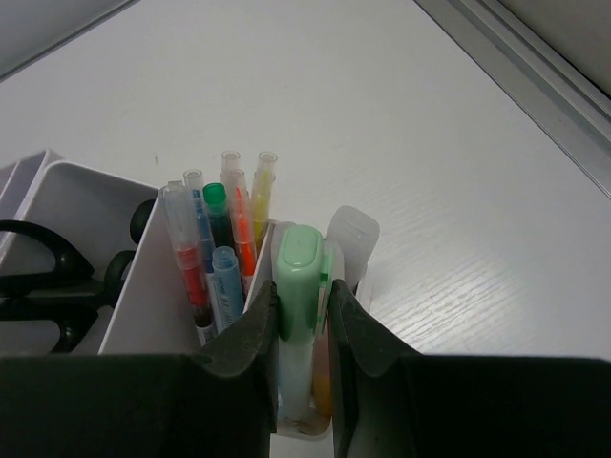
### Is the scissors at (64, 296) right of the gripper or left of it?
That's left.

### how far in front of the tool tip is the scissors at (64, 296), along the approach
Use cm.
Estimated 0.9 centimeters.

